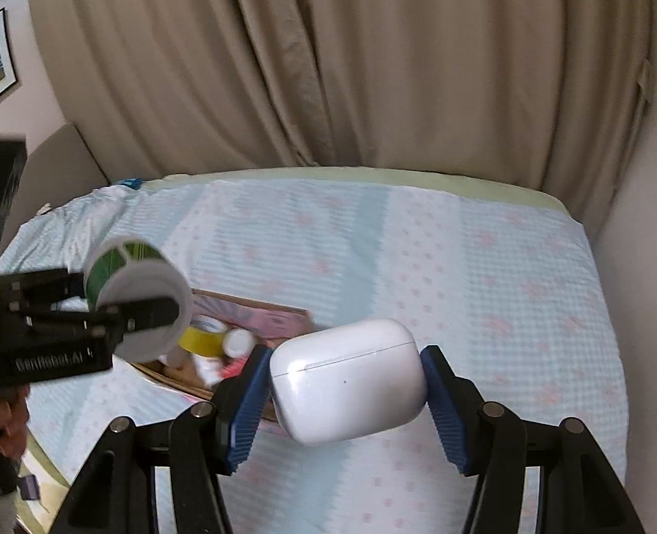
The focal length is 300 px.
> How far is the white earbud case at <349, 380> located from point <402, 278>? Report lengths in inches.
18.7
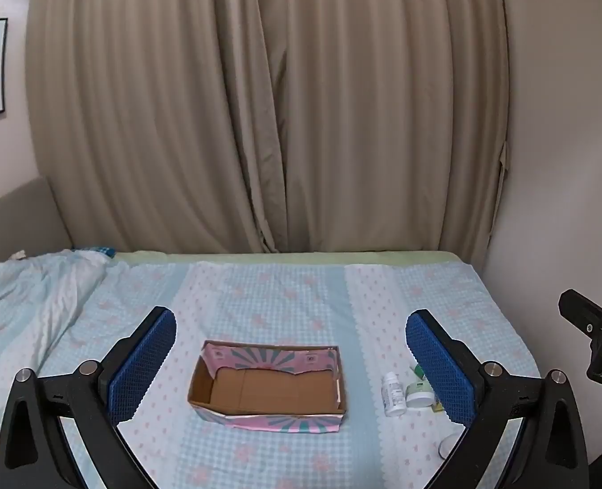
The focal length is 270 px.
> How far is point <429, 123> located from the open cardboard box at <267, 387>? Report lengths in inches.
38.4
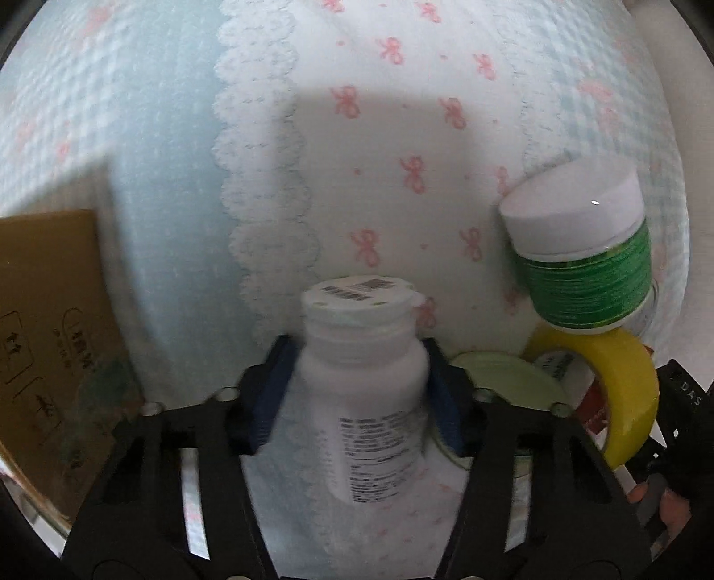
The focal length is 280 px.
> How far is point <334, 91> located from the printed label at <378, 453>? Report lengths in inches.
5.8
